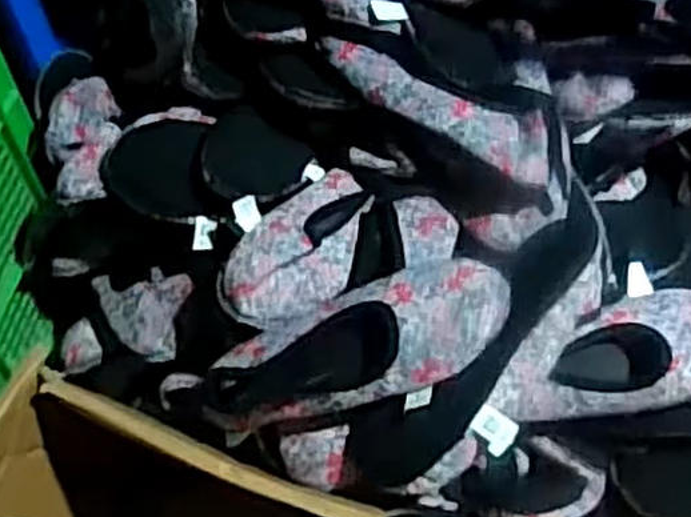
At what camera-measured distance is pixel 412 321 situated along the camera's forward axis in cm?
70.5

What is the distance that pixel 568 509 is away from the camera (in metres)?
0.790

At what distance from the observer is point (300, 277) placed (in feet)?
2.579

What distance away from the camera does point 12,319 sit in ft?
3.181

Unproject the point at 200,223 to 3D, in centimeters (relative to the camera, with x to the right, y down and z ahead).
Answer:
(-13.2, -3.5, 86.5)

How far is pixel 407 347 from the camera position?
69.7cm

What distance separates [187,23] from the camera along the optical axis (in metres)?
0.850

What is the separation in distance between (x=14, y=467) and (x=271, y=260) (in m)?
0.249

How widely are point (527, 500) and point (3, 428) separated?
412 mm

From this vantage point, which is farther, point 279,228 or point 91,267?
point 91,267

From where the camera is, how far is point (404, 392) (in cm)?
69.4

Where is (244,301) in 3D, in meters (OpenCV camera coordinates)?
(-0.081, 0.033, 0.774)

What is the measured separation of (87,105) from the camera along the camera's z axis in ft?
3.075

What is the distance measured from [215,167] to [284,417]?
0.754ft

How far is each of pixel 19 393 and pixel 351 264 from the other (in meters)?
0.278

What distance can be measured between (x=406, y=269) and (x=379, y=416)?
0.374ft

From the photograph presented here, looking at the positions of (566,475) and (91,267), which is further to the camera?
(91,267)

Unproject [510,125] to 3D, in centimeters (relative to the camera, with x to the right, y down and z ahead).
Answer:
(13.9, -11.2, 76.9)

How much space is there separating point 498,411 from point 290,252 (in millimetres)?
216

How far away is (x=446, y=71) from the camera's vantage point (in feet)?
2.585
